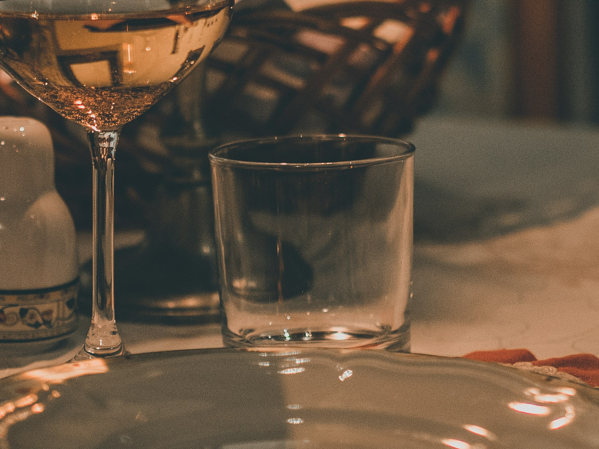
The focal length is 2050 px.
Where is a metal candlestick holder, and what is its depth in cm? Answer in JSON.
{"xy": [179, 123], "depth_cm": 88.2}
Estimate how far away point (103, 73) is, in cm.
76.0
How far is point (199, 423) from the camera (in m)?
0.667
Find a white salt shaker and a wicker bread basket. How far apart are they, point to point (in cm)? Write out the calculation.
White salt shaker: pixel (8, 244), depth ≈ 80.0 cm
Wicker bread basket: pixel (256, 65), depth ≈ 90.5 cm
Gap in the image plane ≈ 11.4 cm
Depth gap = 90.5 - 80.0 = 10.5 cm
Total distance = √(gap in the image plane² + depth gap²) = √(11.4² + 10.5²) = 15.5 cm
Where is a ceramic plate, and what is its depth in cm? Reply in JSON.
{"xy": [305, 441], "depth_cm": 66.2}
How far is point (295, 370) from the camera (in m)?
0.692
